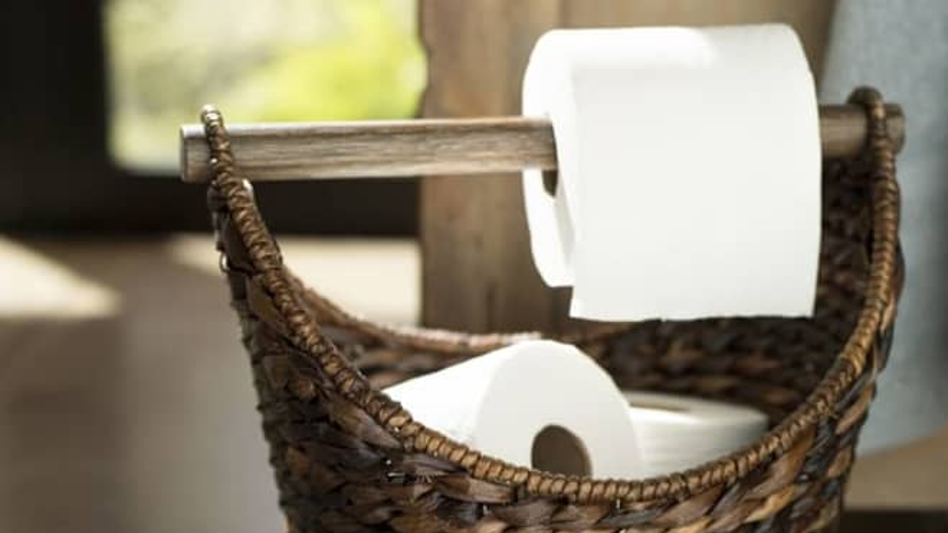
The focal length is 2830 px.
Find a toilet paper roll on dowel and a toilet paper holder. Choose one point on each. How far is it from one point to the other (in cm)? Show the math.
Toilet paper roll on dowel: at (678, 171), depth ~ 112.4 cm
Toilet paper holder: at (439, 144), depth ~ 113.0 cm
Gap in the image plane ~ 9.6 cm
Depth gap = 113.0 - 112.4 = 0.6 cm
Straight-line distance = sqrt(gap in the image plane**2 + depth gap**2) = sqrt(9.6**2 + 0.6**2) = 9.6 cm
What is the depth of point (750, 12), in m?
1.32
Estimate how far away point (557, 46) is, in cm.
115.0
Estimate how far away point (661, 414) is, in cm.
122.4
